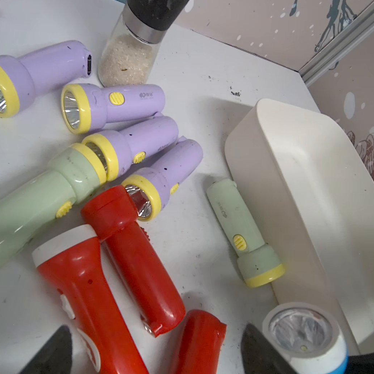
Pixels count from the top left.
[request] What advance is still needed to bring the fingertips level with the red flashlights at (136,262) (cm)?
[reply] 9.5
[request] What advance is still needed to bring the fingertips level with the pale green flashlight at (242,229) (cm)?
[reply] 17.1
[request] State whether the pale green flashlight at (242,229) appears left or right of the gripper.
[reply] right
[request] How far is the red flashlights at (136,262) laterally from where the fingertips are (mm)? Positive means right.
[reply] -16
